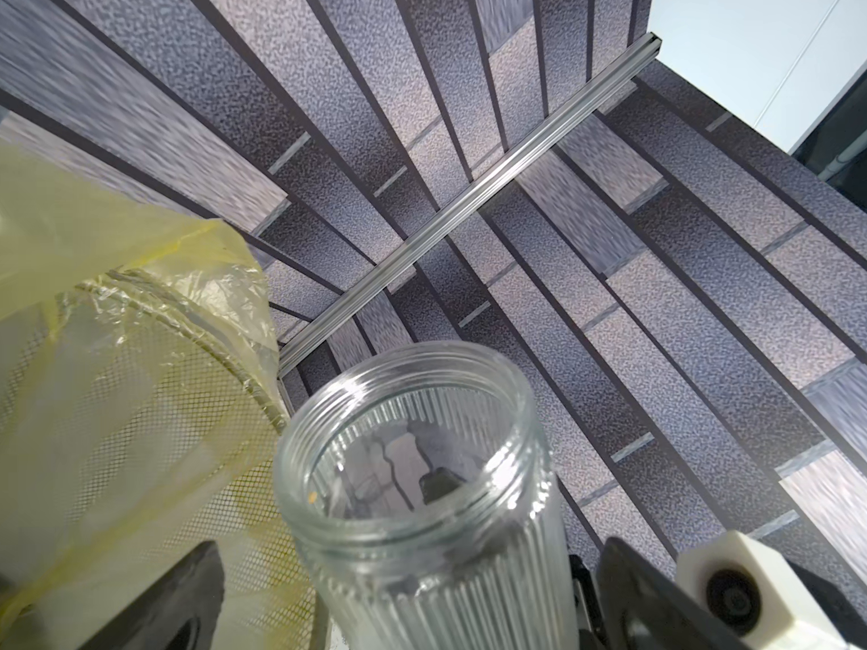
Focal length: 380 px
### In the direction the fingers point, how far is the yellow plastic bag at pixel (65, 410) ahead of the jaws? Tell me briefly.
Around 12.3 cm to go.

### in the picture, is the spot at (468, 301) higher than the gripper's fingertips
Yes.

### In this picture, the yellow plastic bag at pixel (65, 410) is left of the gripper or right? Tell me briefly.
For the yellow plastic bag at pixel (65, 410), it's left.

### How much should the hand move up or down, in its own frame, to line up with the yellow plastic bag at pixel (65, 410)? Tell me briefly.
You'd move 5.0 cm down.

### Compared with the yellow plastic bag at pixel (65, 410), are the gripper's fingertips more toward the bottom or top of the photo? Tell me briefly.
The gripper's fingertips are nearer the bottom of the photo than the yellow plastic bag at pixel (65, 410).

